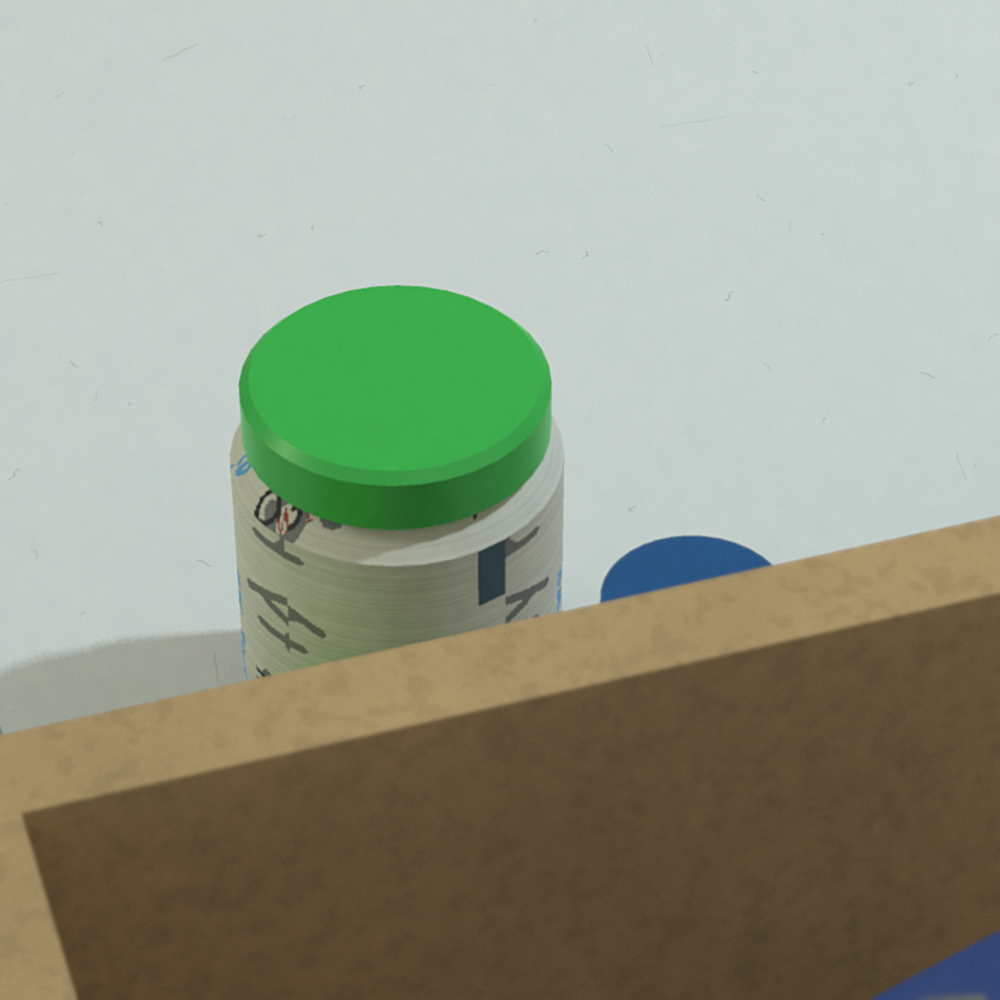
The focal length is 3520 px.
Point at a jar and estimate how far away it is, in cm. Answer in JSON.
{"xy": [392, 478], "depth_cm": 66.2}
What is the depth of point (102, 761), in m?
0.431
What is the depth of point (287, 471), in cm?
67.0
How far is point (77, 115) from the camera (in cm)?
91.5
